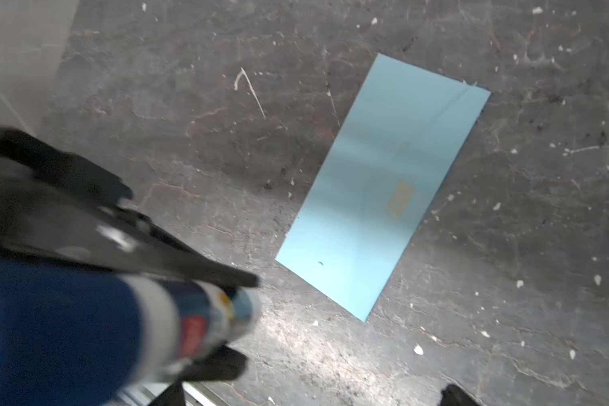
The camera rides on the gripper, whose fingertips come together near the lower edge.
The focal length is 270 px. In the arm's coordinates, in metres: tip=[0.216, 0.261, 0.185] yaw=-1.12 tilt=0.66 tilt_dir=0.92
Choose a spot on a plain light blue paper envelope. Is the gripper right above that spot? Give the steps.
Plain light blue paper envelope: at (384, 183)
Going straight down, the gripper lands at: (370, 317)
Error right in the picture ≈ 0.017 m
Error up in the picture ≈ 0.120 m
Picture right, in the arm's axes = (cos(yaw), sin(yaw)) = (cos(-1.12), sin(-1.12)) = (0.436, -0.900)
Picture up, in the arm's axes = (-sin(yaw), cos(yaw)) = (0.900, 0.436)
Move = error right × picture right + error up × picture up = 0.017 × (0.436, -0.900) + 0.120 × (0.900, 0.436) = (0.115, 0.037) m
Goal = tip + move = (0.216, 0.261) + (0.115, 0.037) = (0.331, 0.298) m
Distance to move = √(0.115² + 0.037²) = 0.121 m
Lined up (within 0.02 m)? 0.121 ≥ 0.02, so no
